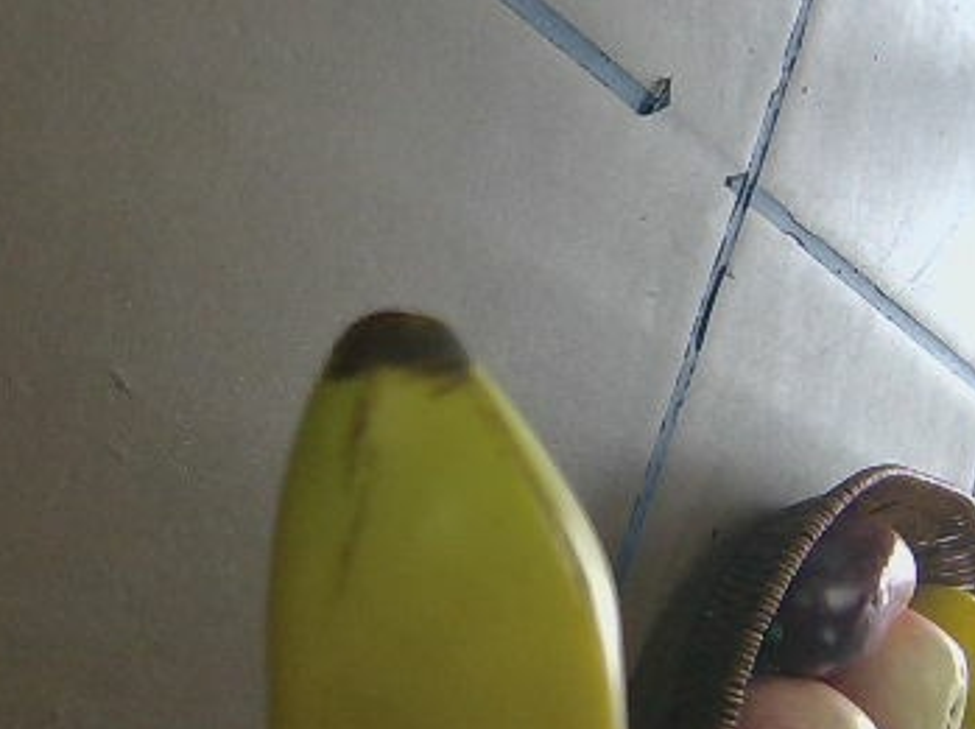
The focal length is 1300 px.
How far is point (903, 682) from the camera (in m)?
0.538
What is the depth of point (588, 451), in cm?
48.0
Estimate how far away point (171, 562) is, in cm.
35.9
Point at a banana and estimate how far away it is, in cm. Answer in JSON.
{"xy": [448, 666], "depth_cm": 13.6}
